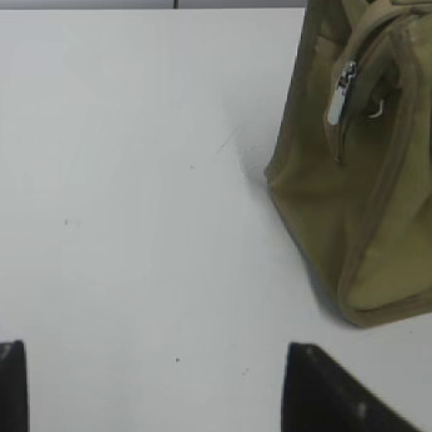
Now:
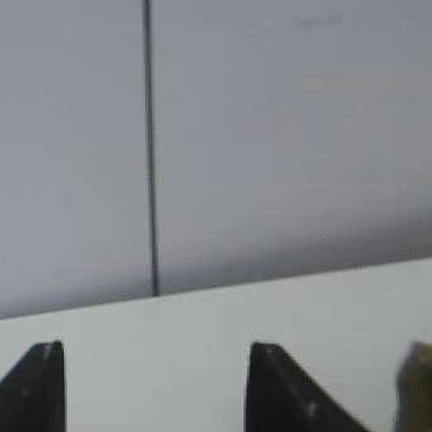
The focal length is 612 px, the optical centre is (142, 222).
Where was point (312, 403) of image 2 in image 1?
on the gripper
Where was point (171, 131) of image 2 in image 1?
out of view
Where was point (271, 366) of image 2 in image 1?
on the gripper
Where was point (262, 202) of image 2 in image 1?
out of view
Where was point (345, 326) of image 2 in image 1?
hidden
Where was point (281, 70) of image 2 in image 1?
out of view
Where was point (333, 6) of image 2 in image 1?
out of view
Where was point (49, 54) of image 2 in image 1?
out of view
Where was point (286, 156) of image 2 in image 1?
out of view
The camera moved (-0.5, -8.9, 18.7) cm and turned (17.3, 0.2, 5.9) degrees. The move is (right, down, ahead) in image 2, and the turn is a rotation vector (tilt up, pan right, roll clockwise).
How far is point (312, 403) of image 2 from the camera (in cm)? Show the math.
In image 1: it moves with the camera, so can't triangulate
Depth by eye ~ 9.2 cm
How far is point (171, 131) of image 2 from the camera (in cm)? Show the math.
In image 1: out of view, so can't triangulate
Depth by eye ~ 50.3 cm
